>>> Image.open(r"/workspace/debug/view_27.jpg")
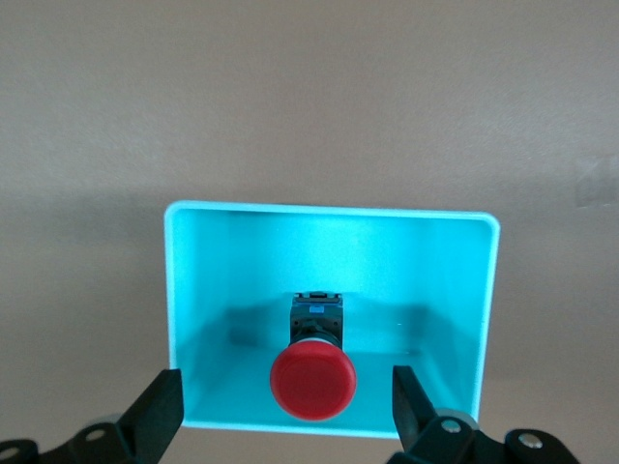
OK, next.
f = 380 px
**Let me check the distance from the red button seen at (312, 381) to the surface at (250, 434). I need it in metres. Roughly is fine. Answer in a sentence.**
The distance of the red button seen at (312, 381) from the surface at (250, 434) is about 0.13 m.

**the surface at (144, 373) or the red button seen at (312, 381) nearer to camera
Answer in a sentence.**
When the surface at (144, 373) and the red button seen at (312, 381) are compared by distance to the camera, the closer is the red button seen at (312, 381).

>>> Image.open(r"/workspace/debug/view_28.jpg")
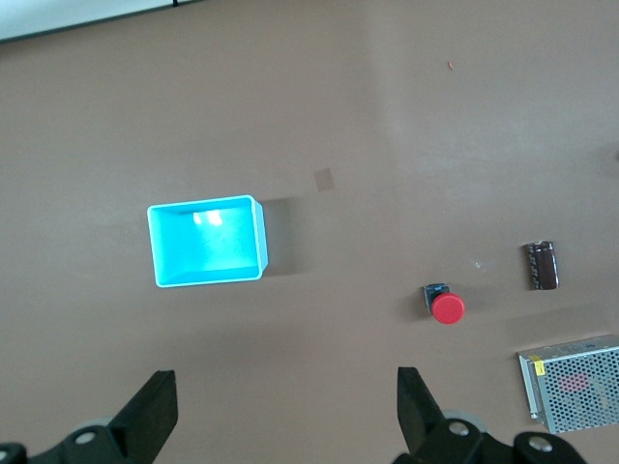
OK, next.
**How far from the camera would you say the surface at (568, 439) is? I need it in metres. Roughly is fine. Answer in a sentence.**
From the lens, the surface at (568, 439) is about 0.52 m away.

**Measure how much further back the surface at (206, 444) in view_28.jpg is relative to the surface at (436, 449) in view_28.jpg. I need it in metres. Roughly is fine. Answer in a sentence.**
Depth-wise, the surface at (206, 444) in view_28.jpg exceeds the surface at (436, 449) in view_28.jpg by 0.48 m.

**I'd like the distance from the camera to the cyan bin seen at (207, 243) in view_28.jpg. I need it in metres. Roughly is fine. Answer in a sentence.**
The cyan bin seen at (207, 243) in view_28.jpg is at a depth of 0.56 m.

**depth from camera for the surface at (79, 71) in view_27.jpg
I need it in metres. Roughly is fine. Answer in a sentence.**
The z-distance from the camera to the surface at (79, 71) in view_27.jpg is 0.22 m.

